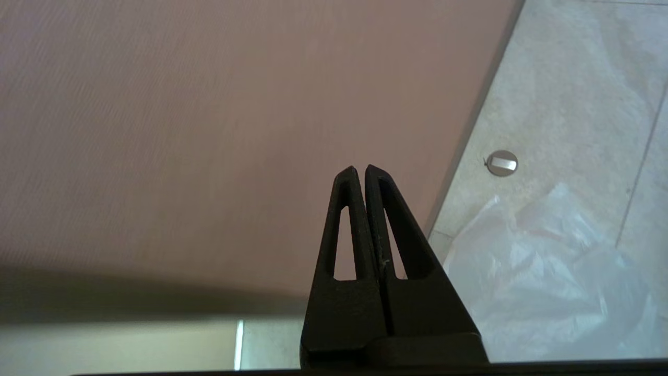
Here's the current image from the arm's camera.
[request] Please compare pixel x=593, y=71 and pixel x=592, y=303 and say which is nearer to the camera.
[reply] Pixel x=592, y=303.
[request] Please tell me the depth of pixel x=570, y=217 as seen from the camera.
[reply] 62.4cm.
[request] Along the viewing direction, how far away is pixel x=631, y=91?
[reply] 71.1cm.
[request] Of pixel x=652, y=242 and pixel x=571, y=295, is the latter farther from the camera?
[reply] No.
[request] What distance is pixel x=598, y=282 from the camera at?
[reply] 51.4cm.
